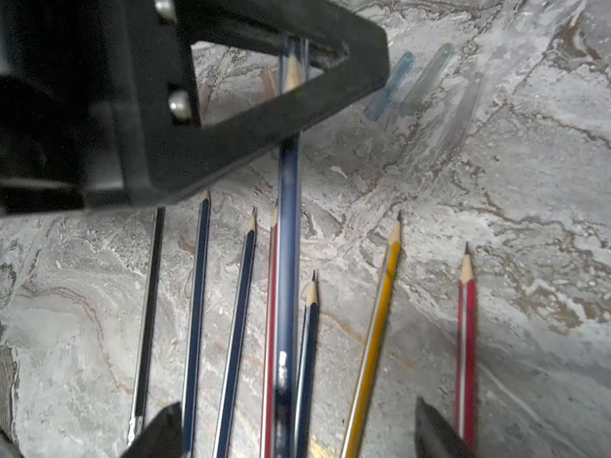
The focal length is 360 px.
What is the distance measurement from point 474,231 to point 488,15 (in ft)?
0.462

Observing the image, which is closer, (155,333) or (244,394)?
(244,394)

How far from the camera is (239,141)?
0.097 meters

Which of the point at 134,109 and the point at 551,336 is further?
the point at 551,336

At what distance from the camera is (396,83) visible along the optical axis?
9.39 inches

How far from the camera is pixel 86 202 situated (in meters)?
0.087

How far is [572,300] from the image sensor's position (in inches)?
6.14

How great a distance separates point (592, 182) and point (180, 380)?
245 mm

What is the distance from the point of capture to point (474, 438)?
0.152 meters

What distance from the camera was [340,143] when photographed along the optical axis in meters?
0.240

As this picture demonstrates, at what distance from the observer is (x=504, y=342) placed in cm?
16.1

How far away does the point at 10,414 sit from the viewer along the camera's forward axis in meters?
0.275

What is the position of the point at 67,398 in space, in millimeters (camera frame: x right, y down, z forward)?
(-173, 115, 257)

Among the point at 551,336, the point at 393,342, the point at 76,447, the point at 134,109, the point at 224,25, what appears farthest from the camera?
the point at 76,447

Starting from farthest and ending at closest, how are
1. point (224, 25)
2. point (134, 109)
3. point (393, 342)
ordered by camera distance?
point (393, 342)
point (224, 25)
point (134, 109)

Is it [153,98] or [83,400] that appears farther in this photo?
[83,400]

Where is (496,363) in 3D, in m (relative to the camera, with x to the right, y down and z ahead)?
(0.084, 0.055, 0.159)

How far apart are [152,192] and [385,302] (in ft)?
0.435

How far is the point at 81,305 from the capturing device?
28.8 centimetres

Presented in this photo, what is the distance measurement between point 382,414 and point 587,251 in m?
0.115

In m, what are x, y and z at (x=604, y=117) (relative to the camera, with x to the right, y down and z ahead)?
(0.148, -0.051, 0.178)

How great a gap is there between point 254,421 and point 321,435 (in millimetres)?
40

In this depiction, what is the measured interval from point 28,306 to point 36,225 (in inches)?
3.39
